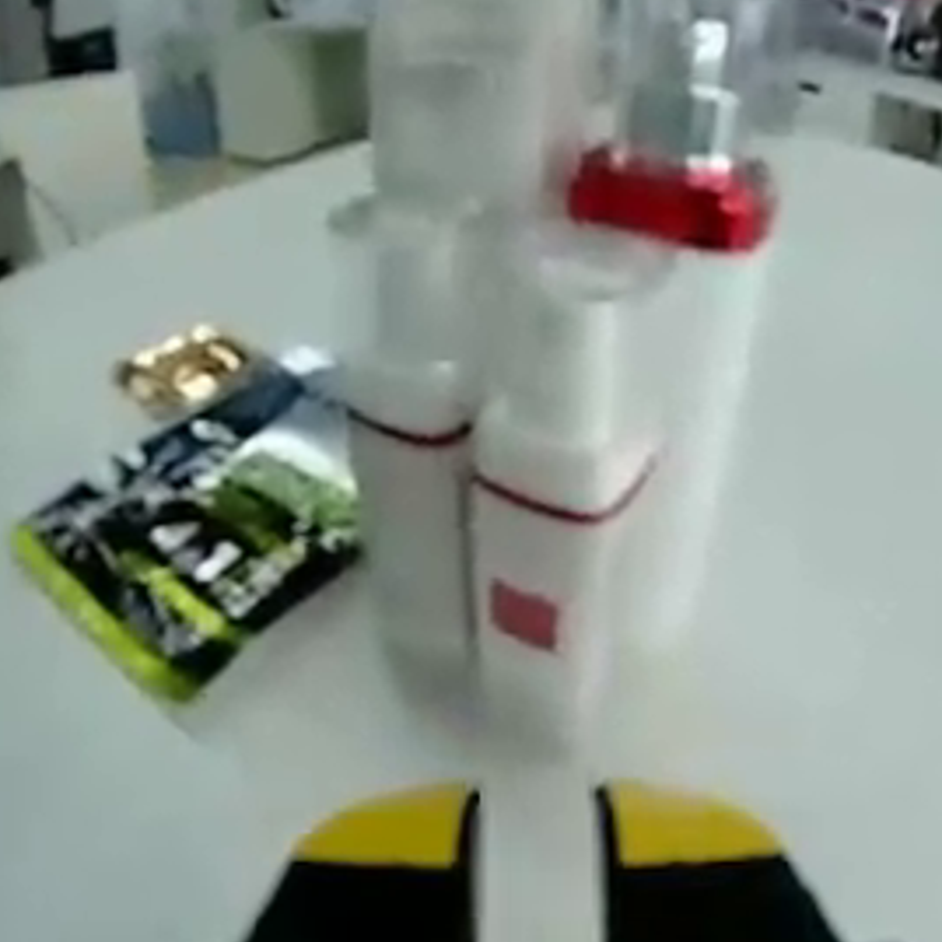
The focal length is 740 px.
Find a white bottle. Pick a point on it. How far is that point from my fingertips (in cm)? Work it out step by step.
Where the fingertips would meet: at (602, 762), depth ≈ 12.8 cm
White bottle: at (562, 449), depth ≈ 12.0 cm
Forward = object depth − fingertip depth = 12.0 − 12.8 = -0.8 cm
Right of the fingertips ≈ -0.8 cm
Down from the fingertips ≈ -5.7 cm
Straight-line distance = √(forward² + right² + down²) = √((-0.8)² + (-0.8)² + (-5.7)²) = 5.8 cm
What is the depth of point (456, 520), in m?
0.15
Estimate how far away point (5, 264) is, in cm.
158.2
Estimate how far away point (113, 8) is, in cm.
292.3
